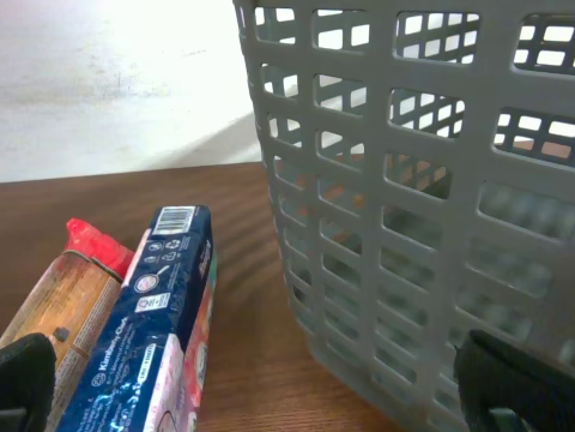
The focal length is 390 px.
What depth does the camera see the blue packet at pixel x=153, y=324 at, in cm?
Approximately 22.9 centimetres.
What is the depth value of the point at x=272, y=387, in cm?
Approximately 27.6 centimetres.
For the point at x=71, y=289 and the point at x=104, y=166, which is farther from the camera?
The point at x=104, y=166.
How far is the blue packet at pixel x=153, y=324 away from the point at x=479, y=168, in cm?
Approximately 19.3 centimetres.
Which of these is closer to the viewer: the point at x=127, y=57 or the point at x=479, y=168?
The point at x=479, y=168.
